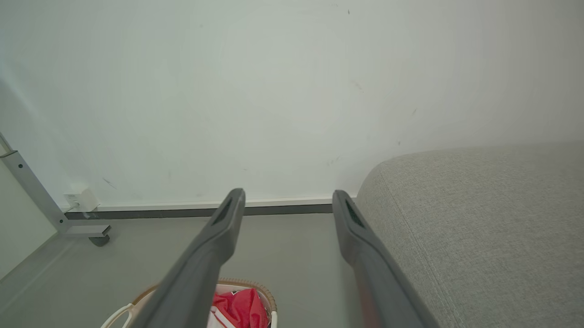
Given the surface at (471, 171) and the surface at (132, 150), return the one closer to the camera.
Answer:
surface at (471, 171)
In this image, is the surface at (418, 39) over 1000 millimetres away from the camera?
Answer:
No
What is the distance between the camera and the surface at (413, 223) in mm? Leave out the unit.
Answer:
289
Tell me which of the surface at (462, 15) and the surface at (280, 203) is more distant from the lens.
Answer:
surface at (280, 203)
Estimate, in the real 3D scene, the distance from the surface at (418, 39) to the surface at (280, 203). I need it in mm. Leave out the unit.
Answer:
612
Camera-to-surface at (69, 270) range in mm? Leave out the unit.
Answer:
708
